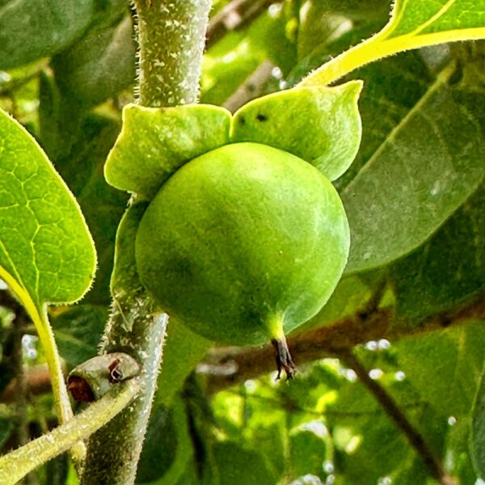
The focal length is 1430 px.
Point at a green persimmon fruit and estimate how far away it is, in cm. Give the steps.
Location: (244, 246)
Endpoints: (139, 270), (346, 221)
Size in the image = sqrt((346 - 139)^2 + (270 - 221)^2) = 213 px
Real size ≈ 2.0 cm
Depth = focal length * real size / size in the image = 1430 * 2.0 / 213 = 13.4 cm
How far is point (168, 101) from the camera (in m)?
0.143
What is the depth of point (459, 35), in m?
0.160
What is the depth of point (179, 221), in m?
0.135
